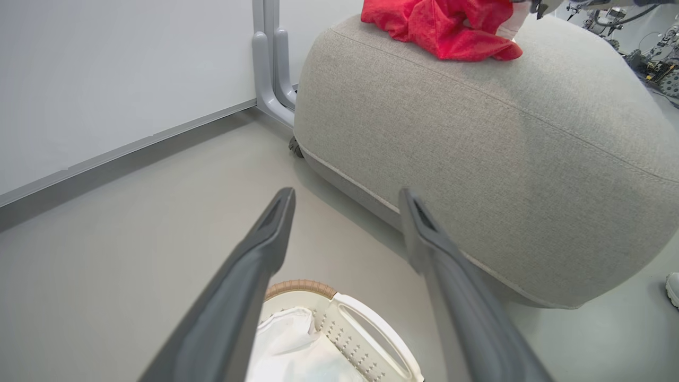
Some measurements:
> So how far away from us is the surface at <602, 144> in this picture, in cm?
26.7 cm
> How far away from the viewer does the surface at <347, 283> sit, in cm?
44.9 cm
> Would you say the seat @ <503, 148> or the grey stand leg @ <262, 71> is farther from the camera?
the grey stand leg
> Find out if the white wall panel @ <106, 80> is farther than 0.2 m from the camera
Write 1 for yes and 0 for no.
1
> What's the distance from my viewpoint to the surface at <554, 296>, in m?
0.345 m
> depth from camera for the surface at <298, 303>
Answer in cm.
30.4 cm
